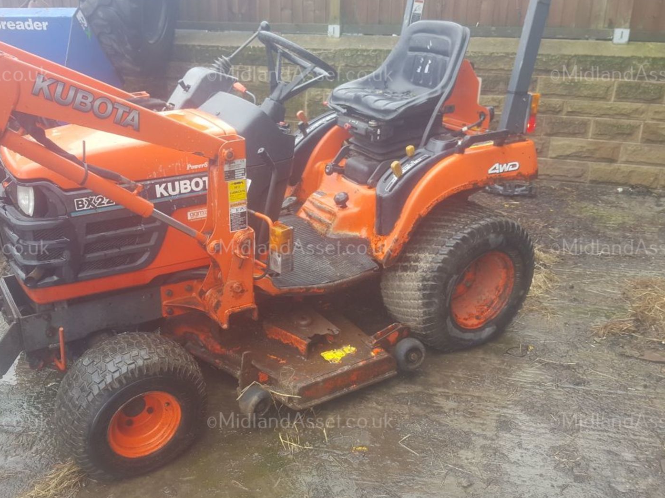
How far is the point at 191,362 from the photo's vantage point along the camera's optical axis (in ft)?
9.39

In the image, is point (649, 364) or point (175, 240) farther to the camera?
point (649, 364)

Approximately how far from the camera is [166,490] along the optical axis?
2.75 metres

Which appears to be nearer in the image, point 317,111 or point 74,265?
point 74,265

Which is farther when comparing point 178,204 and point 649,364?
point 649,364

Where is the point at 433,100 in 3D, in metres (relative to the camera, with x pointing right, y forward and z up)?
(0.56, 3.69, 0.84)

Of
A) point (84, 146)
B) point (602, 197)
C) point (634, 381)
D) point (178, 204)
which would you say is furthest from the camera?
point (602, 197)

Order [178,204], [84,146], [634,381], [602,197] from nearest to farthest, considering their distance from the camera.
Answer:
[84,146] → [178,204] → [634,381] → [602,197]

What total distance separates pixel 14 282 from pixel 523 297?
9.30 ft

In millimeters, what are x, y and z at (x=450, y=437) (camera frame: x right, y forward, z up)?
(563, 3141, -901)

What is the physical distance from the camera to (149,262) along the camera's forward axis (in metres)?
2.95

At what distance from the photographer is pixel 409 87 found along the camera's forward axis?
410cm

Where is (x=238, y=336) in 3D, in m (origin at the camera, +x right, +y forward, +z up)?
(-0.49, 3.35, -0.45)

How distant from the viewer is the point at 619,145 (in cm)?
653

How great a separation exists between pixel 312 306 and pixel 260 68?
4.00m

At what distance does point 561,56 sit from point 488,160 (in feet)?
10.6

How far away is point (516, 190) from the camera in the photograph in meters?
6.56

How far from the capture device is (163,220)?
270 cm

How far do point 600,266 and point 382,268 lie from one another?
2259 millimetres

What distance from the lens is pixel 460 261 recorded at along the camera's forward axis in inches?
140

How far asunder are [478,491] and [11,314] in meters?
2.22

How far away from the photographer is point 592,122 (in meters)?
6.47

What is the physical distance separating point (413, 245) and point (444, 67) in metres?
1.13
